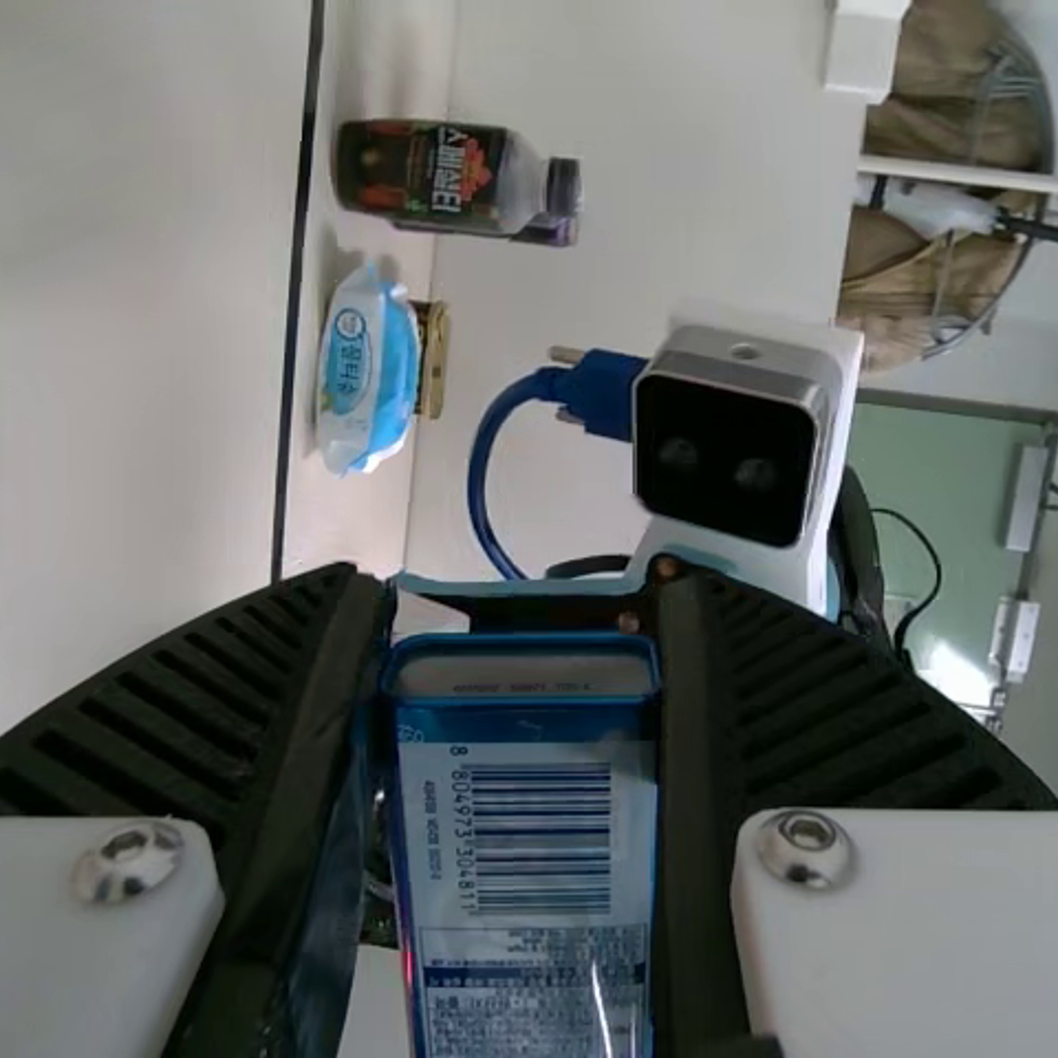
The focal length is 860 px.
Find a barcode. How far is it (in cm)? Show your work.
Pixel: (543, 816)
Endpoints: (474, 840), (608, 838)
Size in the image = √((608 - 474)² + (840 - 838)²) = 134 px
Physical size ≈ 1.7 cm
Distance from the camera = focal length × physical size / size in the image = 860 × 1.7 / 134 = 10.9 cm
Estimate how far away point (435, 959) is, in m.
0.12
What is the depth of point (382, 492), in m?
0.79
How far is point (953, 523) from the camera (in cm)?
266.5
